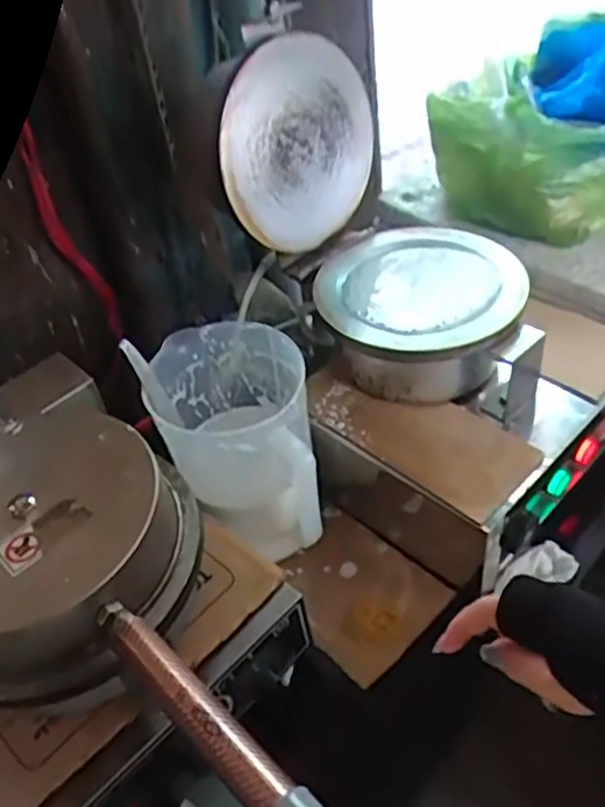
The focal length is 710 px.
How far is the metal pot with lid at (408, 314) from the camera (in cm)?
68.2
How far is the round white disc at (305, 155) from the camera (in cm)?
66.3
